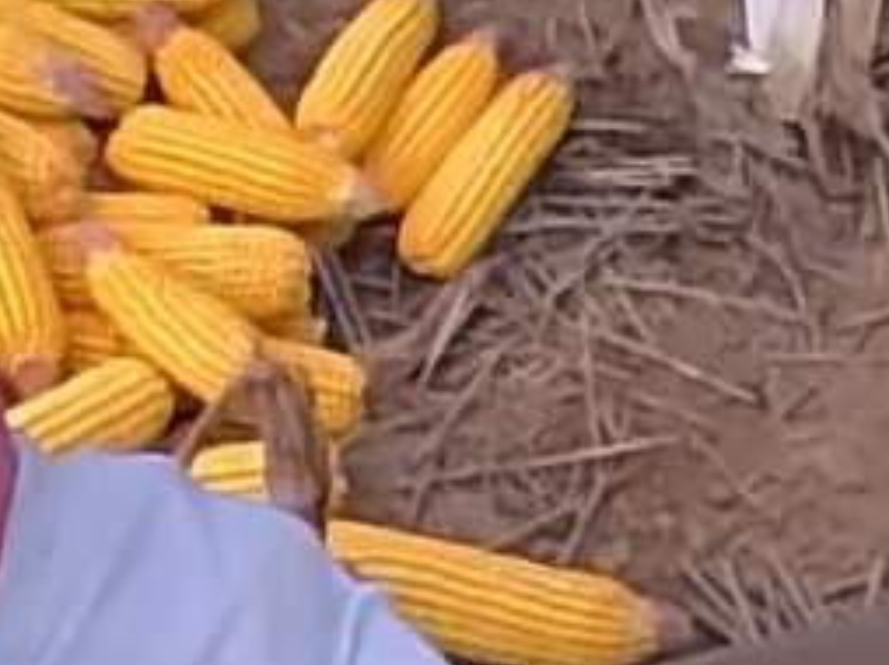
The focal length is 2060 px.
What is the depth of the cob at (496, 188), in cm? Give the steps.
Edges: (558, 73), (412, 274)
True span ≈ 16.1 cm
Apparent span = sqrt((558 - 412)^2 + (274 - 73)^2) = 248 px
Depth = focal length * true span / apparent span = 2060 * 16.1 / 248 = 133.7 cm
